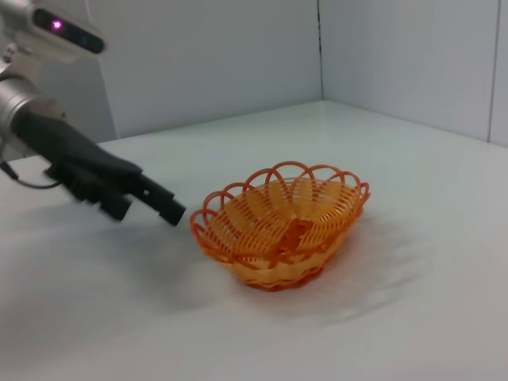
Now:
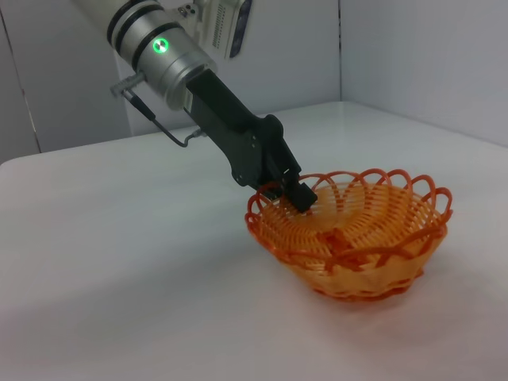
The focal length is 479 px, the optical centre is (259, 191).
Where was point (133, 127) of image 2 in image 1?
[118, 129]
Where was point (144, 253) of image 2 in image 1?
[133, 248]
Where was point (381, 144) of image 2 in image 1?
[360, 139]
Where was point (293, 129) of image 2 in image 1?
[275, 128]
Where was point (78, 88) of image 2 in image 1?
[60, 93]
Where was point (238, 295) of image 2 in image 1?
[227, 283]
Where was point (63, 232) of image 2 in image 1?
[52, 231]
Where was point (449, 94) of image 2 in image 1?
[424, 90]
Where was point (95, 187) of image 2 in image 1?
hidden
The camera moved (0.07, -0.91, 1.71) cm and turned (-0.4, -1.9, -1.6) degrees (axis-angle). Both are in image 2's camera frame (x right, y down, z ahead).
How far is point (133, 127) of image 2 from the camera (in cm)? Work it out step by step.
Same point in image 1: (118, 129)
Lens distortion: small
Corrected for the turn = (118, 129) rotated by (0.4, 1.9, 1.6) degrees = (137, 123)
Shift in x = 137 - 133 = 4 px, too small to triangulate
Estimated depth ≈ 82.5 cm
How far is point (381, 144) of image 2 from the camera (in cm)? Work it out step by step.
Same point in image 1: (360, 139)
Lens distortion: small
Corrected for the turn = (360, 139) rotated by (0.4, 1.9, 1.6) degrees = (378, 138)
Shift in y = 138 - 144 = -6 px, too small to triangulate
Estimated depth ≈ 64.9 cm
